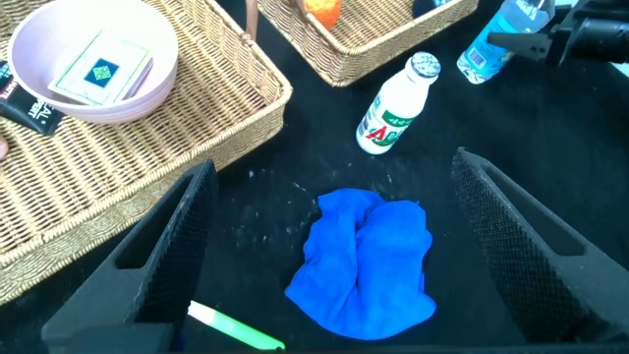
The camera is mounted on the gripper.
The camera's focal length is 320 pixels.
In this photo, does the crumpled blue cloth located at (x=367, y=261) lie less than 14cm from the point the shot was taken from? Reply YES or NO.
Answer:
NO
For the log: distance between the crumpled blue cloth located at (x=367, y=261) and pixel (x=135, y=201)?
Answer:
Approx. 22.9cm
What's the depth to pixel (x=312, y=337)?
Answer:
Approx. 31.7cm
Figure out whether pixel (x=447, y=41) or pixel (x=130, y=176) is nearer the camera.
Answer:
Pixel (x=130, y=176)
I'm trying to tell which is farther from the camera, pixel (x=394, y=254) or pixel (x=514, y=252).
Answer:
Pixel (x=394, y=254)
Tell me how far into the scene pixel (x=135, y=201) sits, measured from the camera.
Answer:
Approx. 29.6cm
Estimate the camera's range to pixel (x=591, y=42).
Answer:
Approx. 38.5cm
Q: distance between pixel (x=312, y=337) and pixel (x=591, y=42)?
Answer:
Approx. 47.7cm
